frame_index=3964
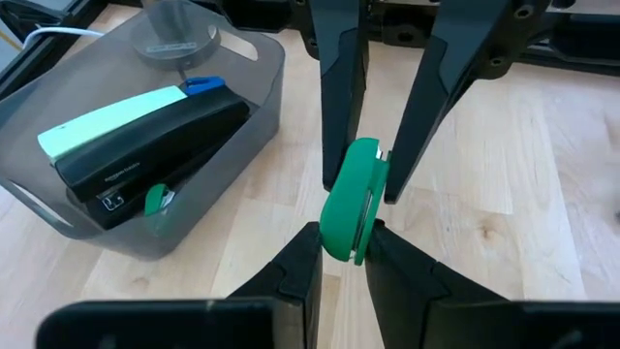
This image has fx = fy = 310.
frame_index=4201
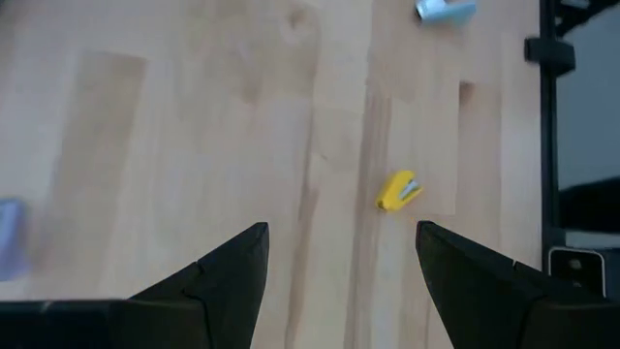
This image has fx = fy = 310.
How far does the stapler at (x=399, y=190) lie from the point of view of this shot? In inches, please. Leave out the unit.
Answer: 10
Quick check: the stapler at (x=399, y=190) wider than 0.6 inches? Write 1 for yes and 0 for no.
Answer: 1
